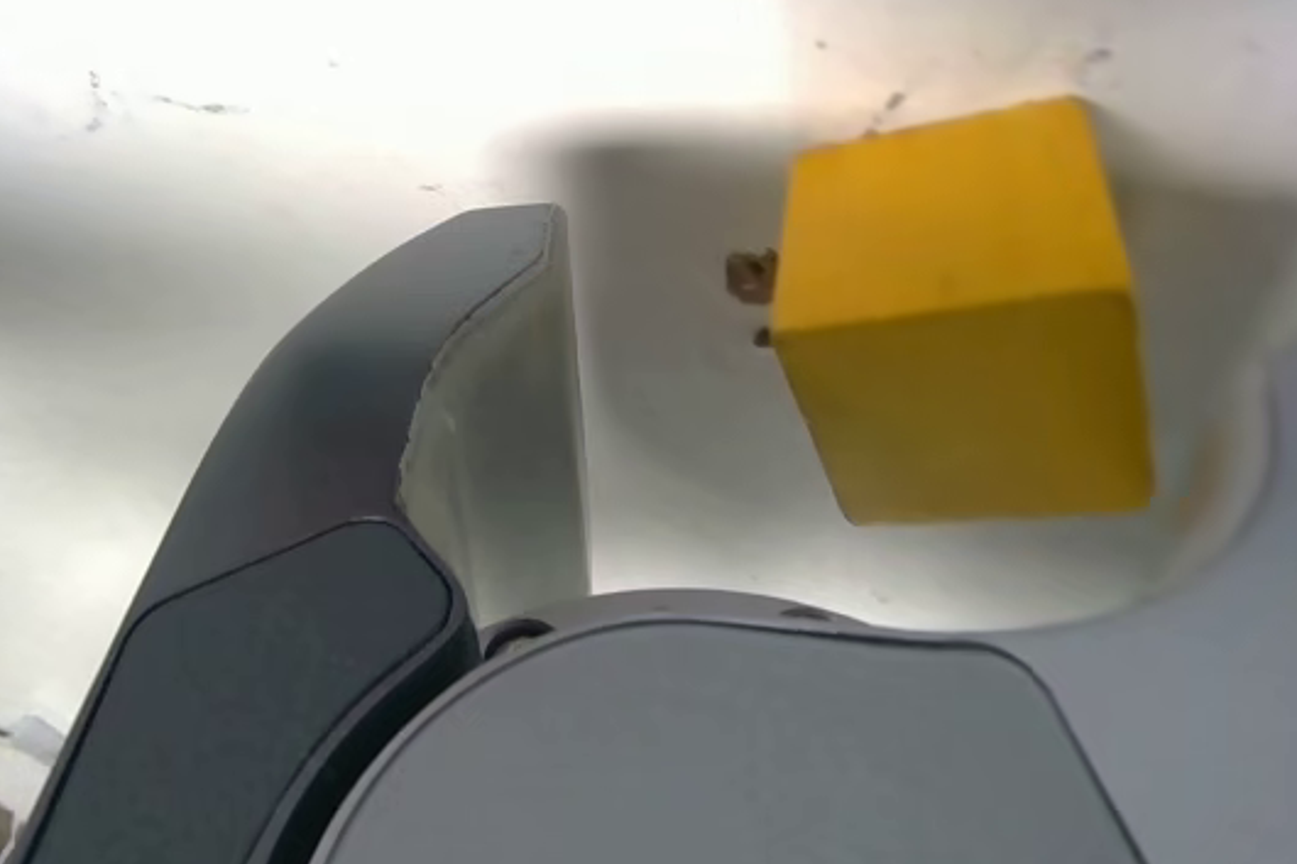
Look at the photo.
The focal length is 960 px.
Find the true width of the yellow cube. 3.7 centimeters
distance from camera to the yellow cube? 10.6 centimeters
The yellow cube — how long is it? 5.3 centimeters
